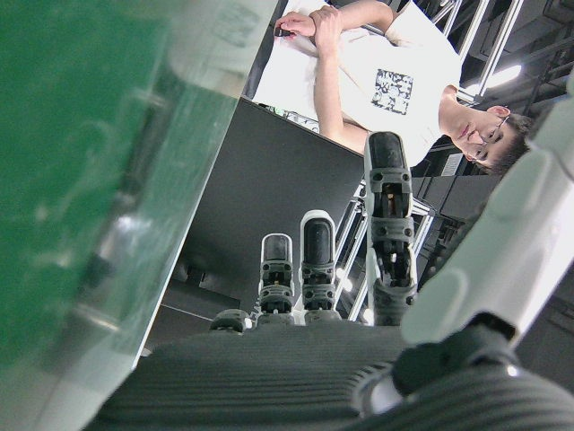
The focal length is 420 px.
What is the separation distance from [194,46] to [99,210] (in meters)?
0.043

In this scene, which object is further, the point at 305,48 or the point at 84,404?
the point at 305,48

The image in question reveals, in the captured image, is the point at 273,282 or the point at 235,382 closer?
the point at 235,382

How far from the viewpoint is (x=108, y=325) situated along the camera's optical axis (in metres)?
0.122

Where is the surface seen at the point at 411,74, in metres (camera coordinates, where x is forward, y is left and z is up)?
(1.323, -0.391, 0.460)

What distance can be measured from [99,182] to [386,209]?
0.409 ft

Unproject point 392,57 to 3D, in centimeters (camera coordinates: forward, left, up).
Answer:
(130.2, -32.6, 50.6)

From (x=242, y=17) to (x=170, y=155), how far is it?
0.193 ft

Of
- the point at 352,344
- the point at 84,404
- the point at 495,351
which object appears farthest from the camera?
the point at 84,404

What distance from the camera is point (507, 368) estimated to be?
0.065 m

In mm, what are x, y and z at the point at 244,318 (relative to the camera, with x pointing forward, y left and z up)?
(181, 19, -43)

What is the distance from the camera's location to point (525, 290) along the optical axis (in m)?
0.071

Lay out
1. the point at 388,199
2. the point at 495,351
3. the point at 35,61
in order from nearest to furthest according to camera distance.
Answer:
the point at 35,61, the point at 495,351, the point at 388,199

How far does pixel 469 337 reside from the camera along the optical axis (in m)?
0.070

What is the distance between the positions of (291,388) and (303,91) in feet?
4.246

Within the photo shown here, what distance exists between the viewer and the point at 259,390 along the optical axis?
7.6 cm

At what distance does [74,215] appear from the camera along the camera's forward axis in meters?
0.066

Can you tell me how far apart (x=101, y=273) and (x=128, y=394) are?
0.093 ft

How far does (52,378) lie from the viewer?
87mm

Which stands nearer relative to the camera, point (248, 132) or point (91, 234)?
point (91, 234)

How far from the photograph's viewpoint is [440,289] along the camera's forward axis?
0.250 ft

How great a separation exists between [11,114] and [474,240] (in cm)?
7.3

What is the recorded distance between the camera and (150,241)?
13.3cm
